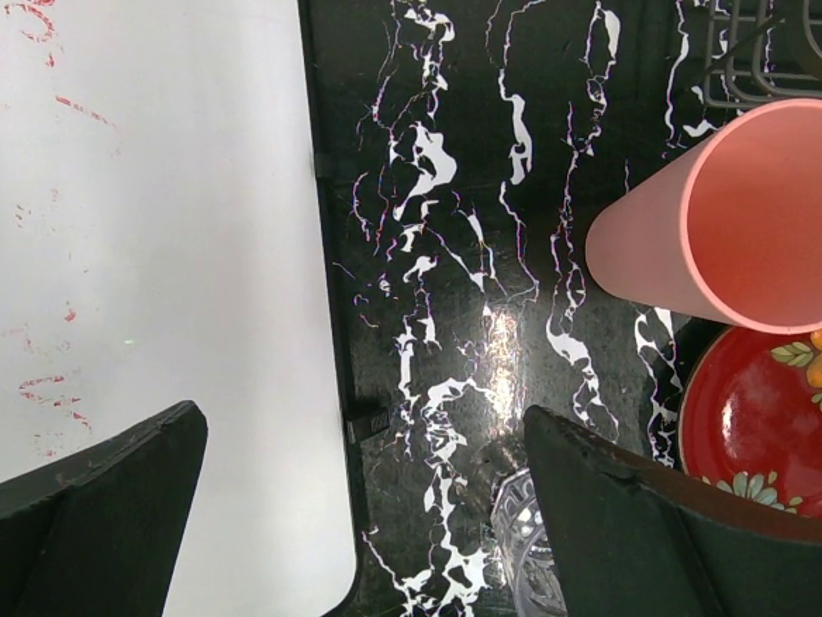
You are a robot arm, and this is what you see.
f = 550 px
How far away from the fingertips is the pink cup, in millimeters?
252
